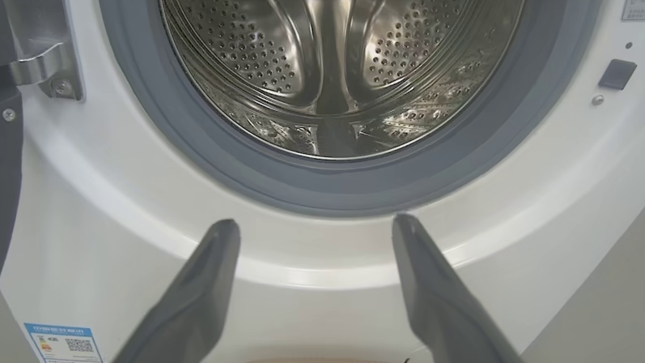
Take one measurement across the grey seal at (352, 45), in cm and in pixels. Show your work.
True size ≈ 33.4 cm
Opposite edges: (111, 45), (587, 45)
Size in the image = 587 − 111 = 476 px
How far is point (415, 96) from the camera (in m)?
0.658
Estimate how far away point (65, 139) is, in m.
0.297
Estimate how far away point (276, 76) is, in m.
0.642
